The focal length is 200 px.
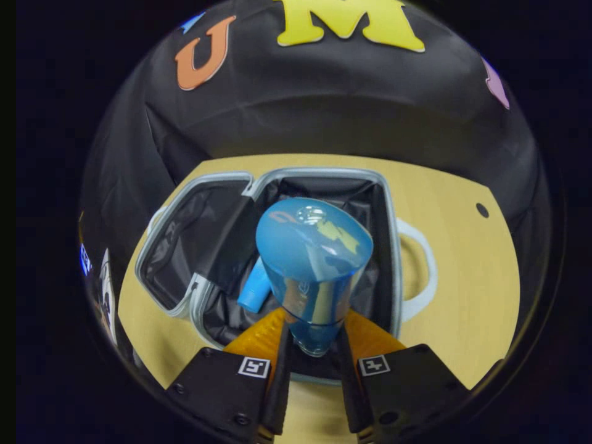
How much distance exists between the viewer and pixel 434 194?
0.369 meters

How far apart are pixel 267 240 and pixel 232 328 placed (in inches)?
9.02

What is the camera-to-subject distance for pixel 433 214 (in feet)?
1.087

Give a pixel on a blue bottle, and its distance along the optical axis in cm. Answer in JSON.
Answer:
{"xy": [312, 265], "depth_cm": 6.3}

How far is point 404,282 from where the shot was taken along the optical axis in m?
0.255

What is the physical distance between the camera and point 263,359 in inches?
2.63

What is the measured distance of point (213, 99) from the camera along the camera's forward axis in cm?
40.7

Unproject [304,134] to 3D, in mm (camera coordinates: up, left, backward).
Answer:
(261, -19, -464)

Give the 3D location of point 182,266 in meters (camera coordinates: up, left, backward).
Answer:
(-0.088, 0.207, -0.300)

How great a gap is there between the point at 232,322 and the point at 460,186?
611 mm

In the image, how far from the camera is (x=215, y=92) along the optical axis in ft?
1.259

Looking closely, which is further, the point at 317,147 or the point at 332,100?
the point at 317,147

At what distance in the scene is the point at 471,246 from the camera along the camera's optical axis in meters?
0.256

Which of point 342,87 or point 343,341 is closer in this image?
point 343,341

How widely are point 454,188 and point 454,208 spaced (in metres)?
0.095

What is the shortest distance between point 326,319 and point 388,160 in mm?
543

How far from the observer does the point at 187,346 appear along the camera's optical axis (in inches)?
8.49

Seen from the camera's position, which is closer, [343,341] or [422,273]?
[343,341]
